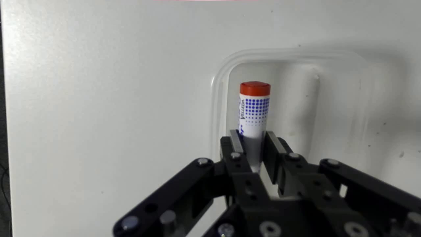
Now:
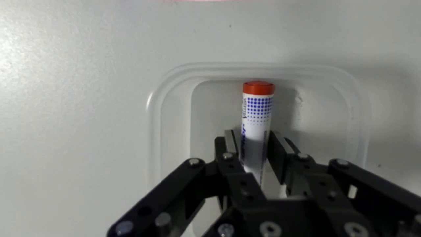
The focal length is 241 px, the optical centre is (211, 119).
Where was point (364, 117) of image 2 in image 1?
[369, 92]
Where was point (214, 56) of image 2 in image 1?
[250, 40]
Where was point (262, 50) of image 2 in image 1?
[290, 36]
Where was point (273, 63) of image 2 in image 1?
[299, 47]
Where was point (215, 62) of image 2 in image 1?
[251, 45]
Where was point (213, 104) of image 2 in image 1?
[248, 80]
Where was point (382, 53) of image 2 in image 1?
[386, 39]
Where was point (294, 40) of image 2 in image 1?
[317, 28]
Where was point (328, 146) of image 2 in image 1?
[339, 116]
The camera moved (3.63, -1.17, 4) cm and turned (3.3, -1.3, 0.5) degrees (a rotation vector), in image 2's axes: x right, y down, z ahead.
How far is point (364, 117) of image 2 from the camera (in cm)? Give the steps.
In image 1: (369, 92)
Lens distortion: small
Corrected for the turn = (369, 92) rotated by (-3.3, 1.3, -0.5) degrees = (376, 104)
Disparity in y = 104 - 117 = -13 px
Pixels from centre = 104 - 119 = -15 px
Depth = (focal length * move down - pixels from centre * move ahead) / disparity = (241 * (-1.17) - (-15) * 4) / (-13) = (-281.97 - (-60)) / (-13) = -221.97 / (-13) = 17.1 cm
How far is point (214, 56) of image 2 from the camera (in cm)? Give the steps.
In image 1: (250, 40)
Lens distortion: small
Corrected for the turn = (250, 40) rotated by (-3.3, 1.3, -0.5) degrees = (254, 54)
Disparity in x = 254 - 214 = 40 px
Pixels from centre = 254 - 211 = 43 px
Depth = (focal length * move right - pixels from centre * move ahead) / disparity = (241 * 3.63 - 43 * 4) / 40 = (874.83 - 172) / 40 = 702.83 / 40 = 17.6 cm
